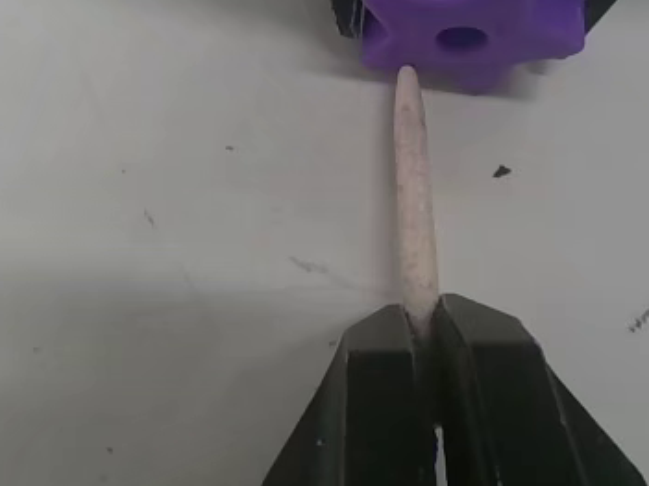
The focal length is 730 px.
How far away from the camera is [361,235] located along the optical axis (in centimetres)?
11.3

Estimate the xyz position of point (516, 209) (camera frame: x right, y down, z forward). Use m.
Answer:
(0.031, -0.005, 0.116)

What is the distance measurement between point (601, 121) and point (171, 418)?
84mm

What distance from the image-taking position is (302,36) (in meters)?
0.120

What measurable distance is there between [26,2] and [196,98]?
0.032 metres

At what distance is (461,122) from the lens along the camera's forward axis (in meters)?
0.119

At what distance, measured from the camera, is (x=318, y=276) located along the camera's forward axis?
0.363 ft

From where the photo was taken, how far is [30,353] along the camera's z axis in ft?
0.344

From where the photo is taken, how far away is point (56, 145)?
0.113 m

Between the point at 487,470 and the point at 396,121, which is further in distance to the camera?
the point at 396,121

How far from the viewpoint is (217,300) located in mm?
109

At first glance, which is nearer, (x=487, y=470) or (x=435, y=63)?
(x=487, y=470)

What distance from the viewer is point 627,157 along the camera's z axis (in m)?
0.120

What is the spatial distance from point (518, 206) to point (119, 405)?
68 mm

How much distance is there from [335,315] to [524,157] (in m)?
0.041

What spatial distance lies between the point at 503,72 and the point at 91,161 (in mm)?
66

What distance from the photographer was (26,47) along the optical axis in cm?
11.7

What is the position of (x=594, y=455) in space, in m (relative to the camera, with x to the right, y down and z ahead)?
(0.025, 0.020, 0.066)

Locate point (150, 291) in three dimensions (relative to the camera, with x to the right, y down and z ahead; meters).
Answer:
(-0.025, 0.007, 0.108)

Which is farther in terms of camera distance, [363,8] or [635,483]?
[363,8]

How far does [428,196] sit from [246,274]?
0.030m
